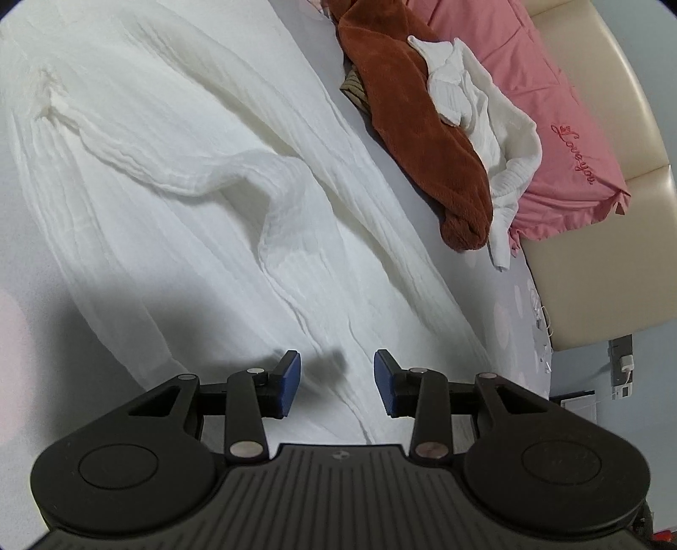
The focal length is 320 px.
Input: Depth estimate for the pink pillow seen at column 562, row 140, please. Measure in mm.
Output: Approximately 456 mm
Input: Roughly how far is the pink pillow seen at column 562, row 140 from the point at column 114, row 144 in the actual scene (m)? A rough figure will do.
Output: Approximately 0.68 m
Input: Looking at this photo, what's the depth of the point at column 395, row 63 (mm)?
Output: Approximately 328 mm
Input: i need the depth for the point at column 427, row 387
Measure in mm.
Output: Approximately 89 mm
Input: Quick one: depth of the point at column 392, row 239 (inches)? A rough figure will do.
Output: Approximately 10 in
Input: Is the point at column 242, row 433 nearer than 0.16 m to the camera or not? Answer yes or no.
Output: Yes
